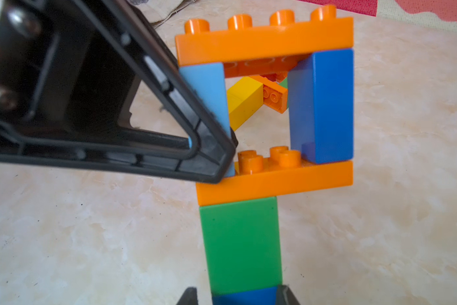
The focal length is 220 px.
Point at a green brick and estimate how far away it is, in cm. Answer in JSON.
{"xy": [239, 225], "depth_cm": 8.2}
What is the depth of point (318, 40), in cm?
7.5
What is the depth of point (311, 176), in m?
0.081
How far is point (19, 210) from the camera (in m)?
0.265
